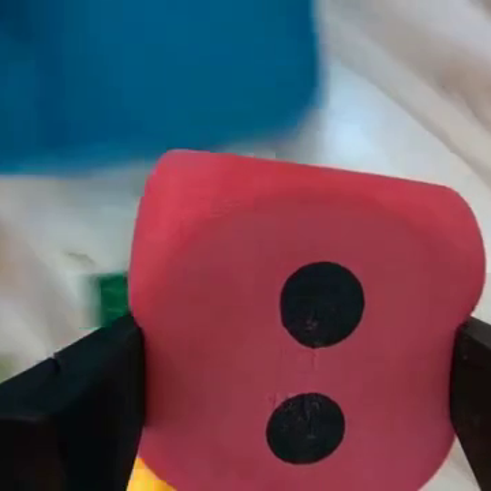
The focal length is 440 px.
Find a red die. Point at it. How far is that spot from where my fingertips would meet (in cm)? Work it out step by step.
Where the fingertips would meet: pixel (297, 324), depth ≈ 10.9 cm
Red die: pixel (310, 340), depth ≈ 9.0 cm
Forward = object depth - fingertip depth = 9.0 - 10.9 = -1.9 cm
Right of the fingertips ≈ 0.1 cm
Down from the fingertips ≈ 0.0 cm
Distance = sqrt(forward^2 + right^2 + down^2) = sqrt((-1.9)^2 + 0.1^2 + 0.0^2) = 1.9 cm
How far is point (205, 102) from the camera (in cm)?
26.1
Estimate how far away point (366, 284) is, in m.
0.088
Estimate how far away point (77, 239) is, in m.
0.276
